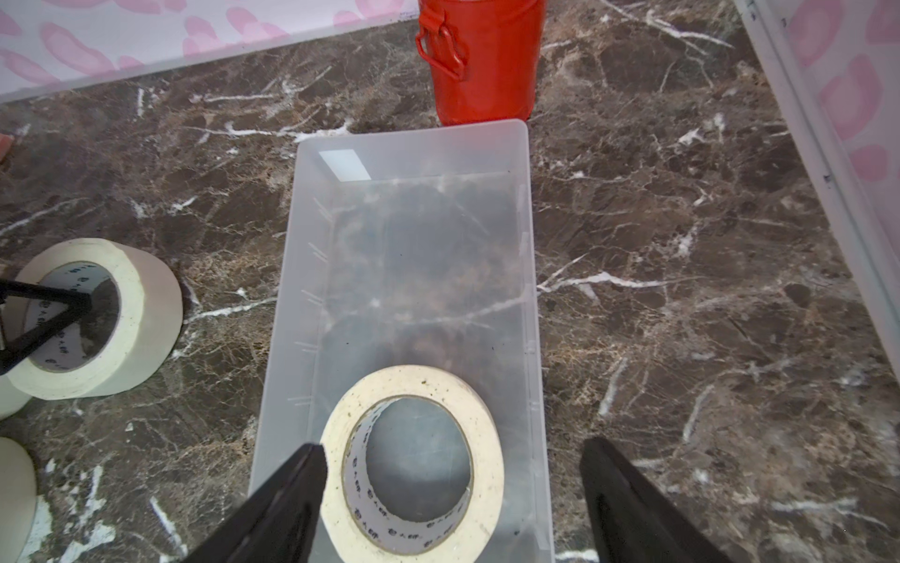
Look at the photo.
[request] Please state where the roll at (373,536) is relative to the camera as three numbers (x, y, z) in mm, using axes x right, y down, z forward.
[reply] [-42, 137, 182]
[request] Suppose the fingertips of the gripper sit at the origin. Along the camera axes, x right, y down, z forward, where is the red cup, in mm?
[reply] [21, -197, 107]
